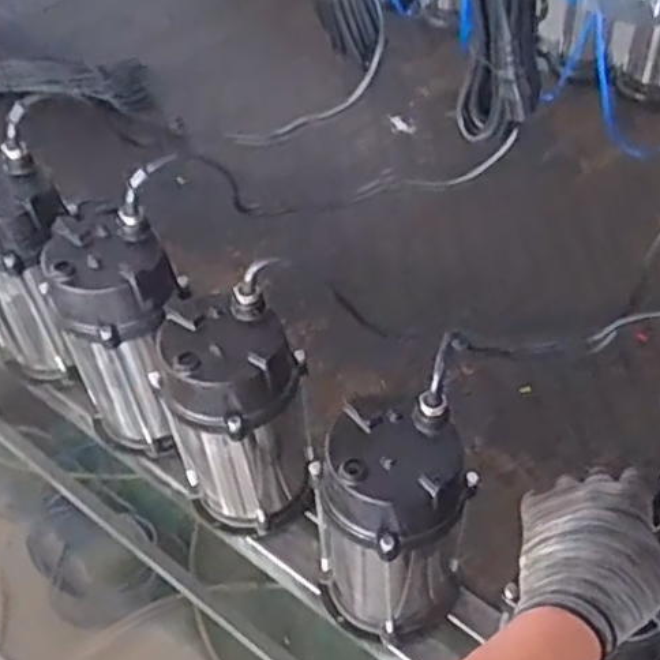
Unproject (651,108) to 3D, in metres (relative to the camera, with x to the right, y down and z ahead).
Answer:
(0.584, -0.396, 1.456)

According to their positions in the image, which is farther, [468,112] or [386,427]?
[468,112]

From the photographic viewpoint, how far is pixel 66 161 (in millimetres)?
1391

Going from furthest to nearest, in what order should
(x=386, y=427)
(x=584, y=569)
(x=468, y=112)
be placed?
1. (x=468, y=112)
2. (x=386, y=427)
3. (x=584, y=569)

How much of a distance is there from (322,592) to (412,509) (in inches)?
9.76

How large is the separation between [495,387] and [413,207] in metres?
0.317

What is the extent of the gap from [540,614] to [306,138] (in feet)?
3.124

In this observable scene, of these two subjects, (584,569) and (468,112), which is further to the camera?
(468,112)

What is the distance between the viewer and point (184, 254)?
1.227 m

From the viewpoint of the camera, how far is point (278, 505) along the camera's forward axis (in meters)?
0.891

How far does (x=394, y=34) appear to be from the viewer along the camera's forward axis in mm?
1536

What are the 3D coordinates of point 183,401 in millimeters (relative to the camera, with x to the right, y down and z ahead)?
(-129, 68, 763)

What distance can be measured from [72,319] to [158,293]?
0.085 meters

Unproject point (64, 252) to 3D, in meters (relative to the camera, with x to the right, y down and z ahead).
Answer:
(-0.260, -0.073, 0.877)

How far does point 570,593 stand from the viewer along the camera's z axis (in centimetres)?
48.6

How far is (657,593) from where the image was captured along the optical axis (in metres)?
0.505

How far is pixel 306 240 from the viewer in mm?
1273

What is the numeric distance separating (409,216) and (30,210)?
527 mm

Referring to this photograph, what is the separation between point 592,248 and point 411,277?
0.286m

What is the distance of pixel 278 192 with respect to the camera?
51.25 inches

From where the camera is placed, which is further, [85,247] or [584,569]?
[85,247]

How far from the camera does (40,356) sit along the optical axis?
1.046 metres

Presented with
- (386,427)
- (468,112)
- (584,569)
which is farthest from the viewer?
(468,112)
